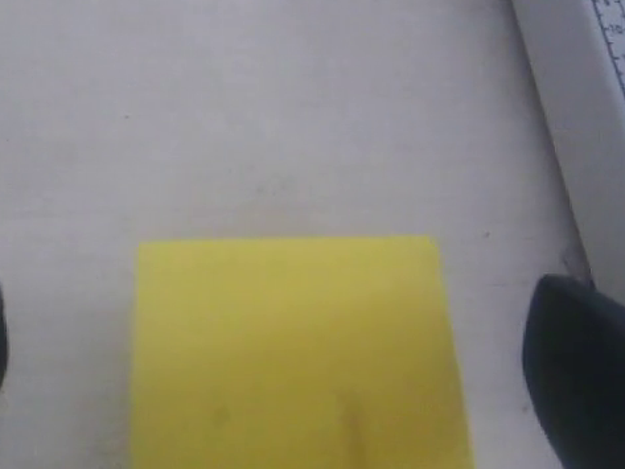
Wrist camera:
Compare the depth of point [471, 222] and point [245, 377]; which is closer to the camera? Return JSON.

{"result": "point [245, 377]"}

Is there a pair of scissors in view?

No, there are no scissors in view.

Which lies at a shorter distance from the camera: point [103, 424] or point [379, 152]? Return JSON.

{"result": "point [103, 424]"}

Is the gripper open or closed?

Open

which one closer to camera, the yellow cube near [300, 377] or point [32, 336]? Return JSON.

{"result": "yellow cube near [300, 377]"}

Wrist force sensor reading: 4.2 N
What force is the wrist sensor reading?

4.2 N

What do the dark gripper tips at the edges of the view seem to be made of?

Black rubber or plastic

